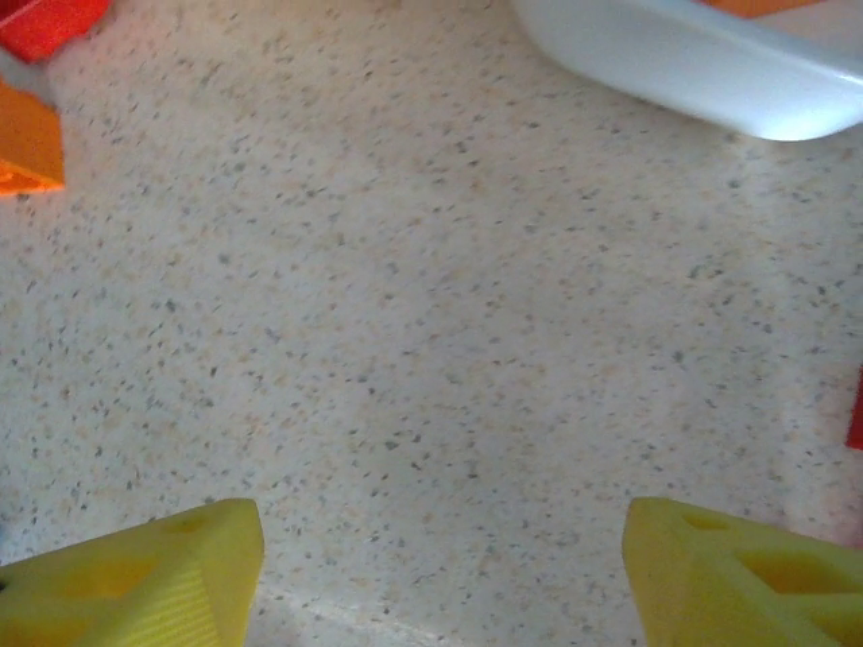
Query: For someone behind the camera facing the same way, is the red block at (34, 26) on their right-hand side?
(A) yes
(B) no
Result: B
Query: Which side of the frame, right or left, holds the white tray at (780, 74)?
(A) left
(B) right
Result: B
